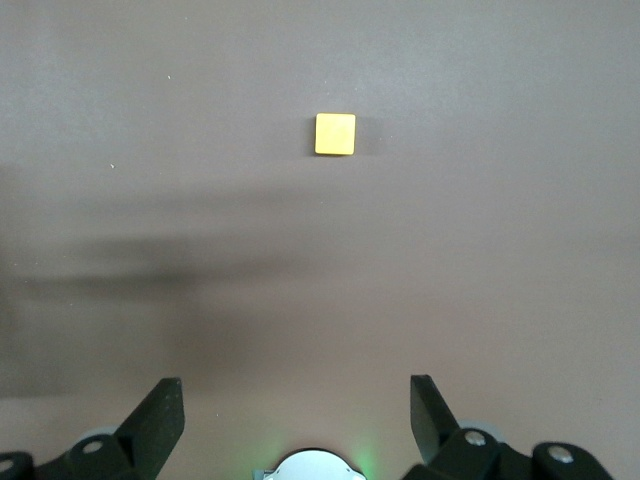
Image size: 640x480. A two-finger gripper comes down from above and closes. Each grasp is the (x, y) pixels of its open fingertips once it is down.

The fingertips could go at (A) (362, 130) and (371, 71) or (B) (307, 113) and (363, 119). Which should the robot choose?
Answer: B

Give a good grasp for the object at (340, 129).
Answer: [[309, 134], [360, 134]]

